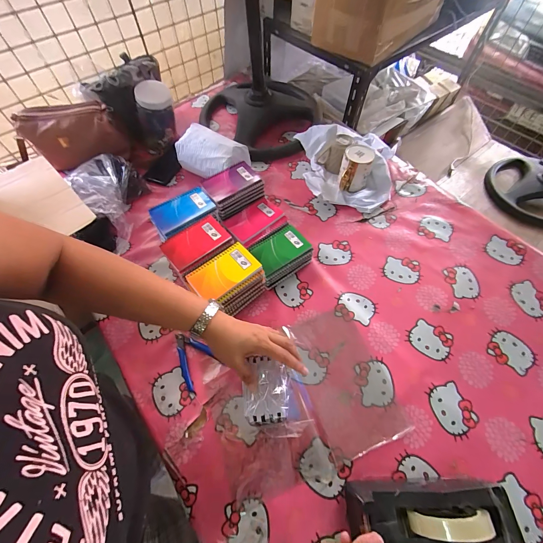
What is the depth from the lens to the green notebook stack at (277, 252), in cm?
66.0
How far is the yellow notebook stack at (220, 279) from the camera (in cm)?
59.7
